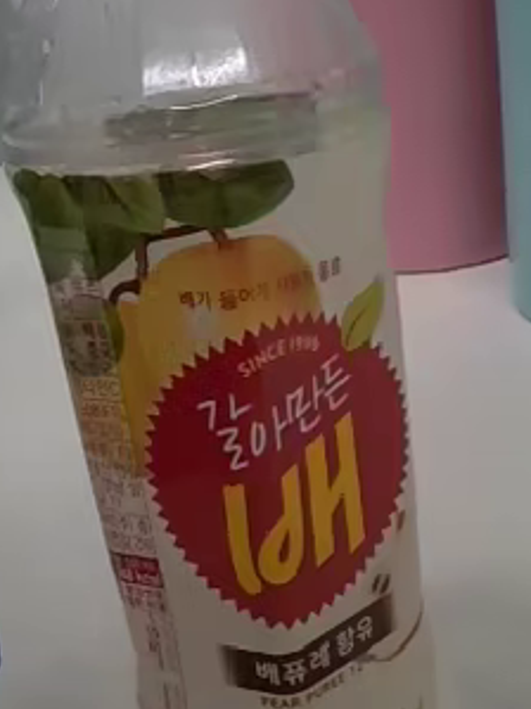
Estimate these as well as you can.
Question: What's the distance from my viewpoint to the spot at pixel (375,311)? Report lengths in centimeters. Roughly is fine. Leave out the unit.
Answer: 16

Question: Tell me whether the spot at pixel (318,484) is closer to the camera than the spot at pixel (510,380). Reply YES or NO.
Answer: YES

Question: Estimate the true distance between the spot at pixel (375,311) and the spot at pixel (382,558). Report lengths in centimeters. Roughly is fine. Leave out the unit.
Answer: 5

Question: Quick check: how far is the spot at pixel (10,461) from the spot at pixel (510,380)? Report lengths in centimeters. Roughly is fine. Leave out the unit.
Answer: 20

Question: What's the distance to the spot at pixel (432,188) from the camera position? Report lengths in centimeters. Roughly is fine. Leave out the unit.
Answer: 49

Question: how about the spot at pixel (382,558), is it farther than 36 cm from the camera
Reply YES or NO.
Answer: NO

